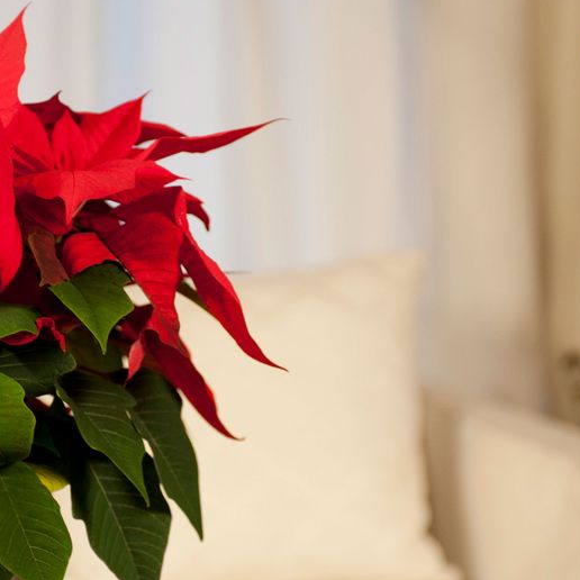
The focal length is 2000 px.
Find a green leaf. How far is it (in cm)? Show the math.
Position in the image: (168, 441)
Edge pixels: (142, 370), (201, 537)
Size in the image = √((201 - 142)² + (537 - 370)²) = 177 px
Actual size ≈ 10.2 cm
Distance from the camera = focal length × actual size / size in the image = 2000 × 10.2 / 177 = 115.3 cm
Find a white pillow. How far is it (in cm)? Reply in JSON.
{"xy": [307, 441], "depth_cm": 262.2}
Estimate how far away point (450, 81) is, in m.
3.412
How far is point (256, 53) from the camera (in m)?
3.377
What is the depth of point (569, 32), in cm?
359.0
